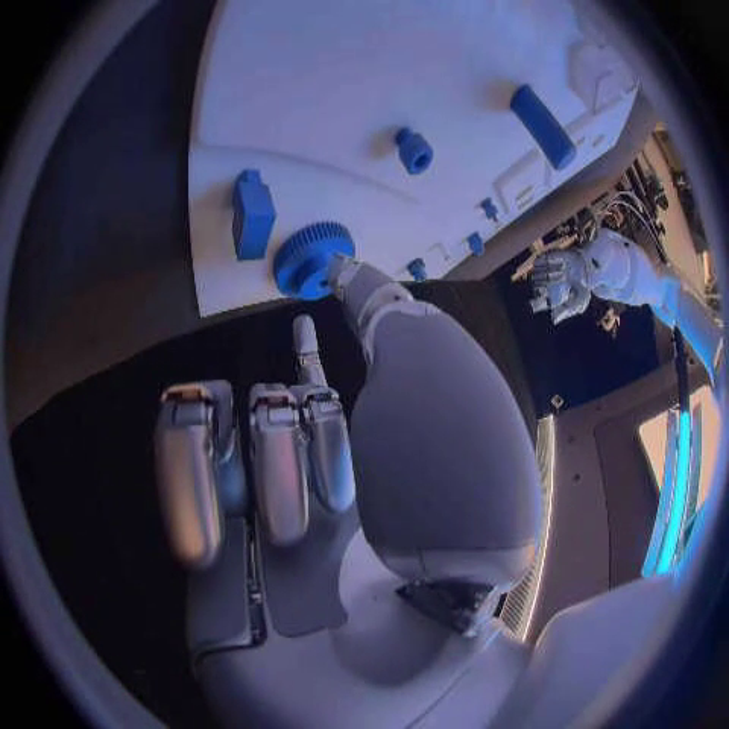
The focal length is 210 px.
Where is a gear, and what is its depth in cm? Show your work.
Position in the image: (315, 258)
Endpoints: (288, 295), (336, 222)
Span in pixels = √((336 − 288)² + (295 − 222)²) = 87 px
Real span ≈ 5.3 cm
Depth = focal length × real span ÷ span in pixels = 210 × 5.3 ÷ 87 = 12.8 cm
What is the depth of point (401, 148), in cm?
6.7
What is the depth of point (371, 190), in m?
0.102
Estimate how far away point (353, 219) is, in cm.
12.3
